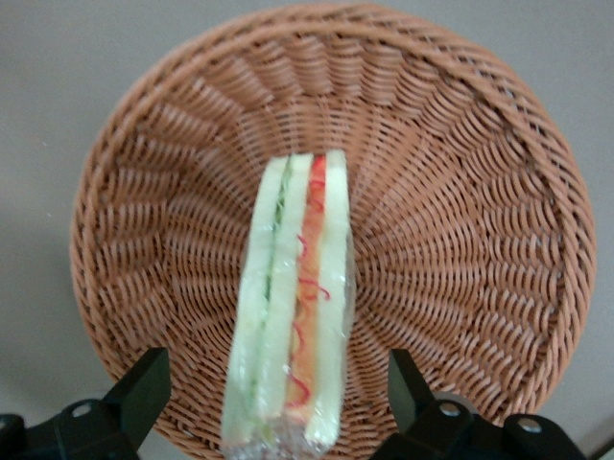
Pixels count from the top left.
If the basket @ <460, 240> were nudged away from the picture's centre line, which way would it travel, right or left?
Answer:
right
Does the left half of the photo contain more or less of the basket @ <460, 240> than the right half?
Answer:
less
